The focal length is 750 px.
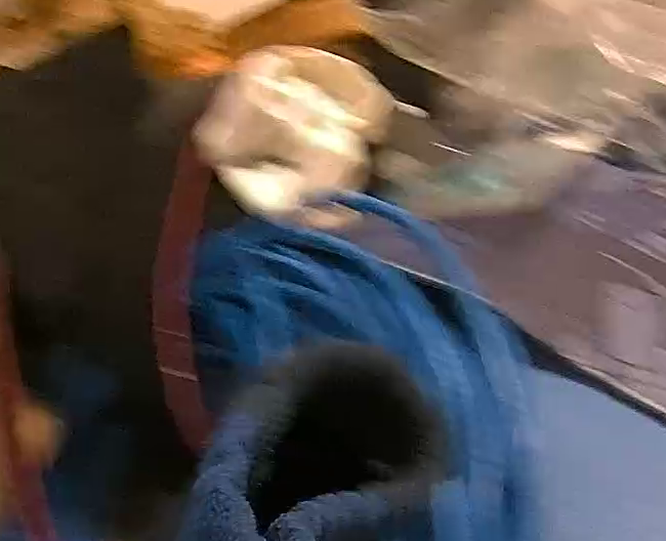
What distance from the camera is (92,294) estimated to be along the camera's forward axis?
396mm

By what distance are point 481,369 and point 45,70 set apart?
36.7 cm

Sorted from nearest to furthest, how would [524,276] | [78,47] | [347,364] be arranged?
[347,364] < [524,276] < [78,47]

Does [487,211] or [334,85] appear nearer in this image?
[487,211]

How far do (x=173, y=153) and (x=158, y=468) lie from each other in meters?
0.183

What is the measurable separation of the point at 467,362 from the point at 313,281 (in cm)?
8.4

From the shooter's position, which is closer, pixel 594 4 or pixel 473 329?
pixel 473 329

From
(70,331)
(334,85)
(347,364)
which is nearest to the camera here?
(347,364)

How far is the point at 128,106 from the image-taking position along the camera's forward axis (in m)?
0.505

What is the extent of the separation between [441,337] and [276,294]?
81 mm

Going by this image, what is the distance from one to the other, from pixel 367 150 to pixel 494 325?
169 millimetres

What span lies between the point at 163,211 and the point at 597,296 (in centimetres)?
22.3

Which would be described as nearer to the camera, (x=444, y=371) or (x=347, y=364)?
(x=347, y=364)

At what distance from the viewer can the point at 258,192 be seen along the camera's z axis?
40.9cm

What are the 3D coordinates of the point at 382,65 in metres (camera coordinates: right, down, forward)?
(0.048, -0.193, 0.711)

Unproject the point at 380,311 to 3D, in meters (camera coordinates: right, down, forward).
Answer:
(0.021, 0.018, 0.339)

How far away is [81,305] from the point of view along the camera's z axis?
0.395 m

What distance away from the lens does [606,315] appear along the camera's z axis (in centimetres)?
33.5

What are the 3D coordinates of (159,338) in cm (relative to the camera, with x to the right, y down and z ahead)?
(-8.3, 3.2, 36.6)

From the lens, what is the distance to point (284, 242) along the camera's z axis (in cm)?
37.7

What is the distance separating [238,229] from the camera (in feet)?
1.278

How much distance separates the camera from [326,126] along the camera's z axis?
443 millimetres

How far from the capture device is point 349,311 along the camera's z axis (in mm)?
341
